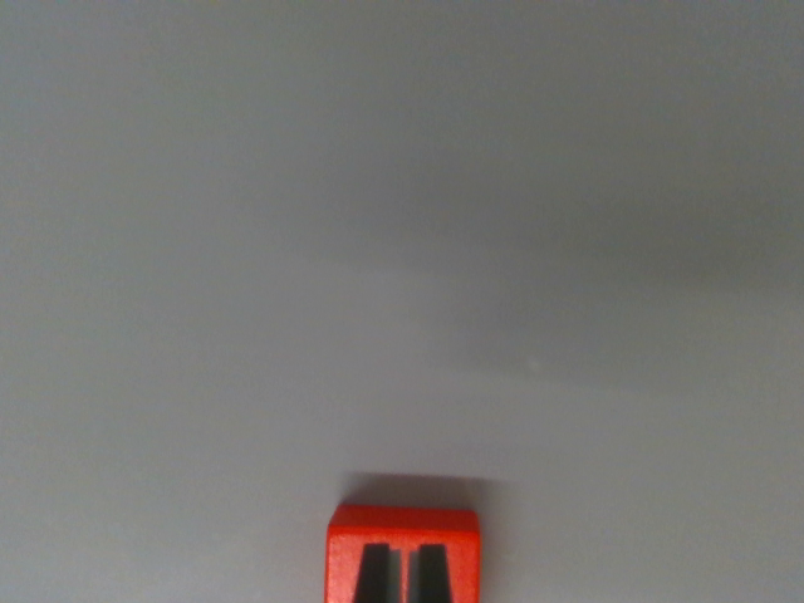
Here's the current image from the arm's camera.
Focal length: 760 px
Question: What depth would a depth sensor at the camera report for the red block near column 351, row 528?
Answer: 21.9 cm

